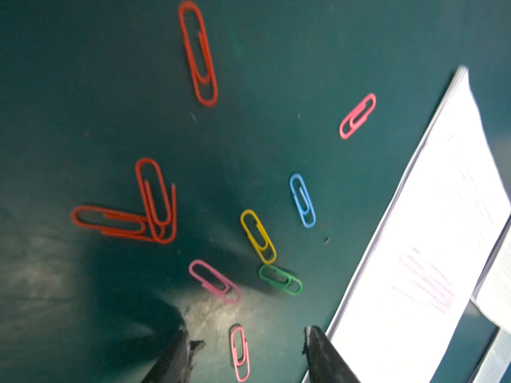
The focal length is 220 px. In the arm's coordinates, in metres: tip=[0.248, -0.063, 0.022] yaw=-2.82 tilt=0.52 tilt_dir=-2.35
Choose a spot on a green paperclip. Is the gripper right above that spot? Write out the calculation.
Green paperclip: pixel (281, 284)
Going straight down, the gripper lands at: (238, 314)
Error right in the picture ≈ 0.024 m
Error up in the picture ≈ 0.009 m
Picture right, in the arm's axes = (cos(yaw), sin(yaw)) = (cos(-2.82), sin(-2.82)) = (-0.949, -0.316)
Picture up, in the arm's axes = (-sin(yaw), cos(yaw)) = (0.316, -0.949)
Move = error right × picture right + error up × picture up = 0.024 × (-0.949, -0.316) + 0.009 × (0.316, -0.949) = (-0.020, -0.016) m
New position = tip + move = (0.248, -0.063) + (-0.020, -0.016) = (0.228, -0.079) m
Length of the move = √((-0.020)² + (-0.016)²) = 0.026 m
Lined up (within 0.02 m)? 0.026 ≥ 0.02, so no
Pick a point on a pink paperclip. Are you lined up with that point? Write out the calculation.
Pink paperclip: pixel (220, 292)
Going straight down, the gripper lands at: (238, 314)
Error right in the picture ≈ -0.009 m
Error up in the picture ≈ 0.015 m
Picture right, in the arm's axes = (cos(yaw), sin(yaw)) = (cos(-2.82), sin(-2.82)) = (-0.949, -0.316)
Picture up, in the arm's axes = (-sin(yaw), cos(yaw)) = (0.316, -0.949)
Move = error right × picture right + error up × picture up = -0.009 × (-0.949, -0.316) + 0.015 × (0.316, -0.949) = (0.013, -0.011) m
New position = tip + move = (0.248, -0.063) + (0.013, -0.011) = (0.261, -0.074) m
Length of the move = √(0.013² + (-0.011)²) = 0.017 m
Lined up (within 0.02 m)? 0.017 < 0.02, so yes
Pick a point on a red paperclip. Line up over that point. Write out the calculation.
Red paperclip: pixel (206, 81)
Going straight down, the gripper lands at: (238, 314)
Error right in the picture ≈ -0.011 m
Error up in the picture ≈ 0.095 m
Picture right, in the arm's axes = (cos(yaw), sin(yaw)) = (cos(-2.82), sin(-2.82)) = (-0.949, -0.316)
Picture up, in the arm's axes = (-sin(yaw), cos(yaw)) = (0.316, -0.949)
Move = error right × picture right + error up × picture up = -0.011 × (-0.949, -0.316) + 0.095 × (0.316, -0.949) = (0.040, -0.087) m
New position = tip + move = (0.248, -0.063) + (0.040, -0.087) = (0.288, -0.150) m
Length of the move = √(0.040² + (-0.087)²) = 0.096 m
Lined up before the move (within 0.02 m)? 0.096 ≥ 0.02, so no
